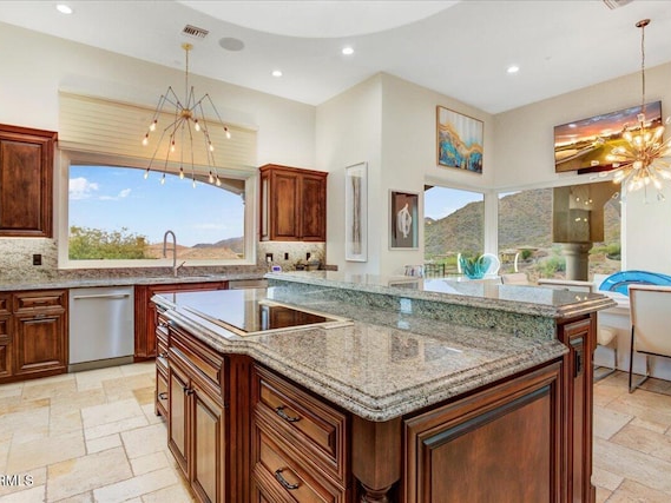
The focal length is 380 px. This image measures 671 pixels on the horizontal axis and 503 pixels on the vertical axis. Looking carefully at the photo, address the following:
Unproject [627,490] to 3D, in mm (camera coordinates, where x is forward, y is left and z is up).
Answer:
(2104, -1590, -1303)

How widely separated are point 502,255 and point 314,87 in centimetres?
417

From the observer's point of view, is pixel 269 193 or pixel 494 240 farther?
pixel 494 240

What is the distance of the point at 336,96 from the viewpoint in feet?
18.3

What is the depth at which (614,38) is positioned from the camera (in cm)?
425

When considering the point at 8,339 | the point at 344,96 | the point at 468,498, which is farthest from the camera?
the point at 344,96

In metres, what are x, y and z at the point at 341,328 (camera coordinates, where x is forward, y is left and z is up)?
(1.66, -0.02, -0.34)

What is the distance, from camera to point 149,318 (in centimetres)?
410

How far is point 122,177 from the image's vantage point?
180 inches

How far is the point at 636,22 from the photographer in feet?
13.0

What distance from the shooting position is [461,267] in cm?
505

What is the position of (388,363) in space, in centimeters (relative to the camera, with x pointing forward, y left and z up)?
(114, -16, -33)

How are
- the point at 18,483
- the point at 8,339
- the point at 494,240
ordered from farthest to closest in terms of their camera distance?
the point at 494,240 → the point at 8,339 → the point at 18,483

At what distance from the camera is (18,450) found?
7.75 feet

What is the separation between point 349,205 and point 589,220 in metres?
3.54

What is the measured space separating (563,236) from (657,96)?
208 cm

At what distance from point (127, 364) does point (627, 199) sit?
6.51 m

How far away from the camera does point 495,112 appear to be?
6447mm

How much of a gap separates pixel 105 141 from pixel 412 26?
3585 millimetres

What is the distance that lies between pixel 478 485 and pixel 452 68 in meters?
4.91

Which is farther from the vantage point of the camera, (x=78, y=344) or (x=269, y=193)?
(x=269, y=193)

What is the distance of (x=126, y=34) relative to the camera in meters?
3.98

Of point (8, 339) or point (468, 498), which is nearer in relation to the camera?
point (468, 498)
